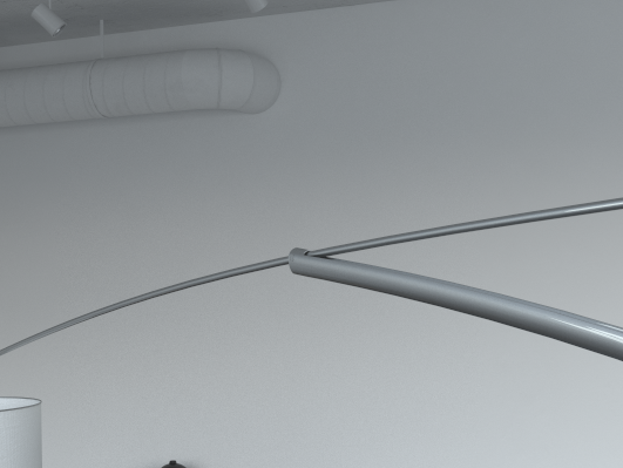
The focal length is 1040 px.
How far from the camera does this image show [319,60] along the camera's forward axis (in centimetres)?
555

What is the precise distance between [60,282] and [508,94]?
2.72 metres

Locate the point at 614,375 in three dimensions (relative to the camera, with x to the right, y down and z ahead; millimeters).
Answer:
(1456, 683, 4989)

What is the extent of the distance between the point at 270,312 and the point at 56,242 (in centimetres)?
137

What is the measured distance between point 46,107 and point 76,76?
25 cm

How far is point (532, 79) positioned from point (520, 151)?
366mm

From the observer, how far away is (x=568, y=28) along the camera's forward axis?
515 centimetres

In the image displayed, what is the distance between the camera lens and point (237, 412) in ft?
18.3

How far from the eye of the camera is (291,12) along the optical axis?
560 cm

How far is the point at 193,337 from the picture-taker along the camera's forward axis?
5.69 meters

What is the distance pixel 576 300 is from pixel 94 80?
8.88 ft

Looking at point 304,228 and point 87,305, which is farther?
point 87,305

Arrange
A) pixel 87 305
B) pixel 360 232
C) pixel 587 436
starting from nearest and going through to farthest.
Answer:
pixel 587 436 → pixel 360 232 → pixel 87 305

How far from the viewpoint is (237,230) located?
564cm

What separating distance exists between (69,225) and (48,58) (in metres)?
0.99

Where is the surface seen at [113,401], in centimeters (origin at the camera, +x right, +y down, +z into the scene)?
(-111, 94, 581)

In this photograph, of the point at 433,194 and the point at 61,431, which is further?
the point at 61,431

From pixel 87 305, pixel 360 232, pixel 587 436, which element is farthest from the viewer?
pixel 87 305

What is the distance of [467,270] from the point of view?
524 cm

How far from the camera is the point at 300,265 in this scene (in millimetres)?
1174

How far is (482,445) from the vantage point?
5165mm

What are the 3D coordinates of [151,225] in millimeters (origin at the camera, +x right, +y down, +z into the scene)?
(-889, -45, 5799)

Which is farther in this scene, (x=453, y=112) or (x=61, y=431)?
(x=61, y=431)
